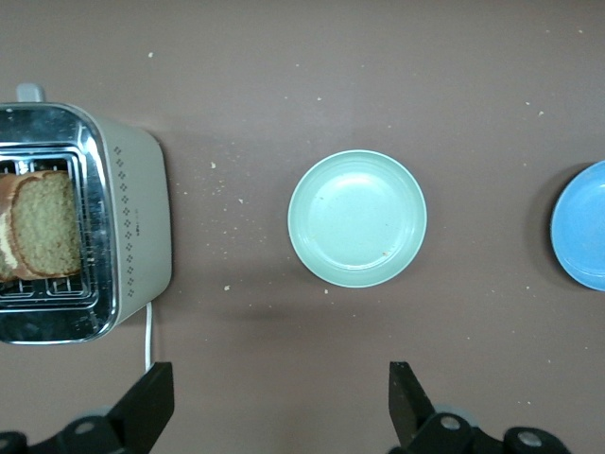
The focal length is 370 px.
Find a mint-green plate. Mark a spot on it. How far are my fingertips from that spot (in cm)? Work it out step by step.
Where the fingertips would meet: pixel (282, 369), depth ≈ 16.4 cm
Mint-green plate: pixel (357, 207), depth ≈ 54.0 cm
Forward = object depth - fingertip depth = 54.0 - 16.4 = 37.6 cm
Right of the fingertips ≈ 8.7 cm
Down from the fingertips ≈ -9.7 cm
Straight-line distance = √(forward² + right² + down²) = √(37.6² + 8.7² + (-9.7)²) = 39.8 cm
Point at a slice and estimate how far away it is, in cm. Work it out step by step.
Location: (39, 219)
Edges: (34, 172), (42, 278)
Apparent size = √((42 - 34)² + (278 - 172)²) = 106 px
True size ≈ 10.3 cm
Distance = focal length · true size / apparent size = 370 · 10.3 / 106 = 36.0 cm
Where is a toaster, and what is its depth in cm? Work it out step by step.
Location: (112, 161)
Edges: (86, 112), (86, 340)
Apparent size = 340 - 112 = 228 px
True size ≈ 23.5 cm
Distance = focal length · true size / apparent size = 370 · 23.5 / 228 = 38.1 cm
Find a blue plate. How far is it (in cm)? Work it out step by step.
Location: (579, 217)
Edges: (578, 175), (578, 281)
Apparent size = 281 - 175 = 106 px
True size ≈ 15.6 cm
Distance = focal length · true size / apparent size = 370 · 15.6 / 106 = 54.5 cm
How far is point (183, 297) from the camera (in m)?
0.560
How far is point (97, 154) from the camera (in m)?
0.360
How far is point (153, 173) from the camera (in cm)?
47.9
